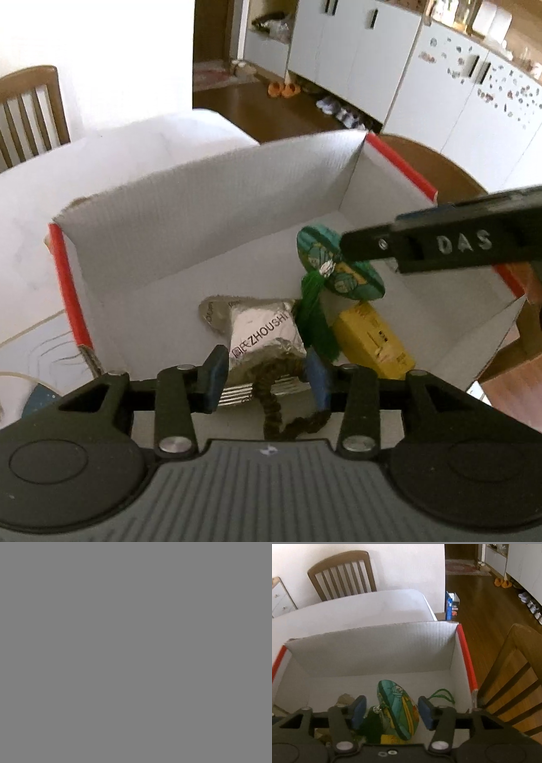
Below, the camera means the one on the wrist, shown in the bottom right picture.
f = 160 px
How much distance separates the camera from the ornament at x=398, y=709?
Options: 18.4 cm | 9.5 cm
18.4 cm
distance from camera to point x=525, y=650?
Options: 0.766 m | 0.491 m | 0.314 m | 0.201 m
0.314 m
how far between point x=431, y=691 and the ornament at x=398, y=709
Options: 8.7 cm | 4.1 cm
8.7 cm
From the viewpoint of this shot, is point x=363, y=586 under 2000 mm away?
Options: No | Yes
Yes
